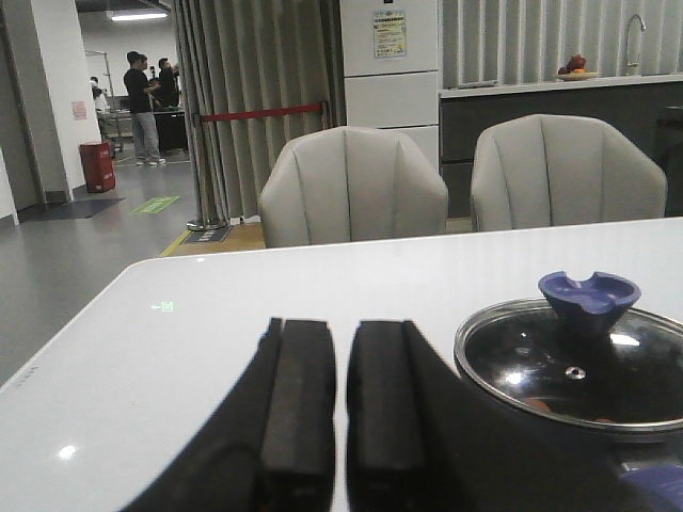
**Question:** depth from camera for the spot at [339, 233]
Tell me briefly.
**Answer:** Somewhere near 1.407 metres.

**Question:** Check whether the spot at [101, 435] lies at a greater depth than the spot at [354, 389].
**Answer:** yes

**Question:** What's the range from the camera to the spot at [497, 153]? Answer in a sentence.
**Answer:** Its depth is about 1.353 metres.

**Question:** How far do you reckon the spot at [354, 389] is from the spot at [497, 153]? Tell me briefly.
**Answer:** roughly 1.344 metres

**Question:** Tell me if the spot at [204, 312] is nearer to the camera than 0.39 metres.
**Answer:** no

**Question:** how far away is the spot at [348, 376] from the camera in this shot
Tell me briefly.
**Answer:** Roughly 0.097 metres from the viewpoint.

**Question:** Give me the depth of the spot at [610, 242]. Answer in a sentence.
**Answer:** The depth is 0.841 metres.

